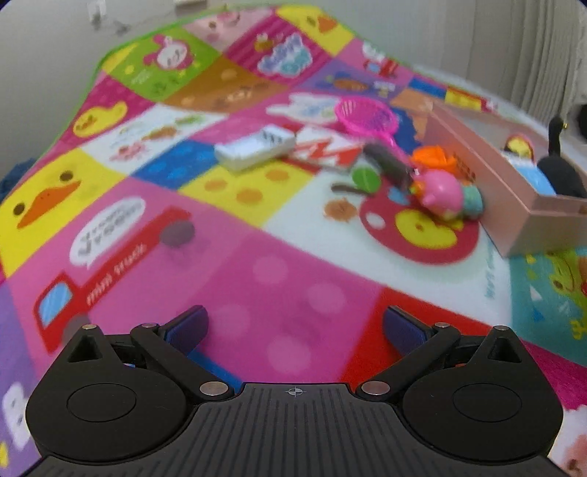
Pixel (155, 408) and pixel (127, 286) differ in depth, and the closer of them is pixel (155, 408).
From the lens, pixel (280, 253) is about 18.8cm away.
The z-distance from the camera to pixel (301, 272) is 17.7cm.
